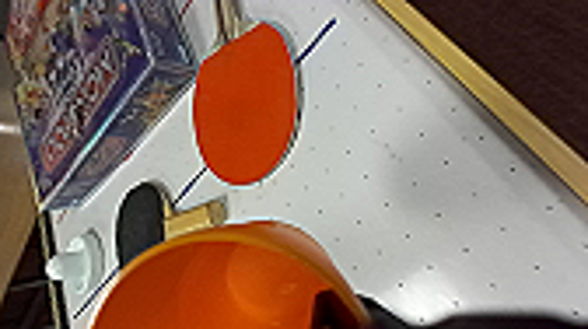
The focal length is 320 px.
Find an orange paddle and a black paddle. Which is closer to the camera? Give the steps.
Orange paddle: at (246, 106), depth ≈ 31.9 cm
Black paddle: at (141, 218), depth ≈ 43.7 cm
Comparison: 31.9 < 43.7
Closer to the camera: orange paddle
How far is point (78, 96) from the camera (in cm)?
45.6
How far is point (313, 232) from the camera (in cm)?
27.5
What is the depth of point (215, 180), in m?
0.36
